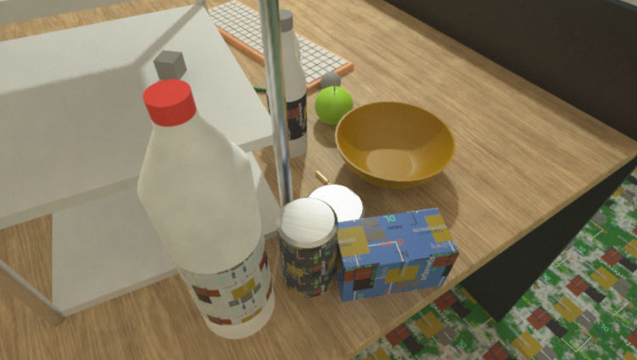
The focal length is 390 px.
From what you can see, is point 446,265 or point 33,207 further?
point 446,265

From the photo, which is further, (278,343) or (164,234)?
(278,343)

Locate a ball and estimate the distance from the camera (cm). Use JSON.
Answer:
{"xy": [330, 80], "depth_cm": 73.6}

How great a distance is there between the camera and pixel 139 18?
0.581m

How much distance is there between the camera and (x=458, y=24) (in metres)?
0.875

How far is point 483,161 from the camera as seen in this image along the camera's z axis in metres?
0.639

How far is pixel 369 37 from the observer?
0.911 metres

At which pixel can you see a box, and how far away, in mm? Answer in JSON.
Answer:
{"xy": [393, 254], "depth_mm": 433}

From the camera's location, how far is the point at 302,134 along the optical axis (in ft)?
2.027

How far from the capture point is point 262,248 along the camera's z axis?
1.223 ft

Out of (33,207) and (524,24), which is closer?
(33,207)

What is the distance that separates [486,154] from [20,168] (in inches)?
25.01

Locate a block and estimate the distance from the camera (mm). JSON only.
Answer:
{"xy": [170, 65], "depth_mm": 455}

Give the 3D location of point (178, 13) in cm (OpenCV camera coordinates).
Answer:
(-21.7, -25.8, 59.2)

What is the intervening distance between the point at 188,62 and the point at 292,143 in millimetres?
199

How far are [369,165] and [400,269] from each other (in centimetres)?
22.5

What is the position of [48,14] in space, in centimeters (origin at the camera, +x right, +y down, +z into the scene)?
(-17.6, -10.8, 24.8)

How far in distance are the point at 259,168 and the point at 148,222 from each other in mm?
179

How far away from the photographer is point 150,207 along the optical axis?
0.278m

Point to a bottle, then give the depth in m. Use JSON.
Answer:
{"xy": [206, 212], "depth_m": 0.275}

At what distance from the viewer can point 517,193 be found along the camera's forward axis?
1.950 feet
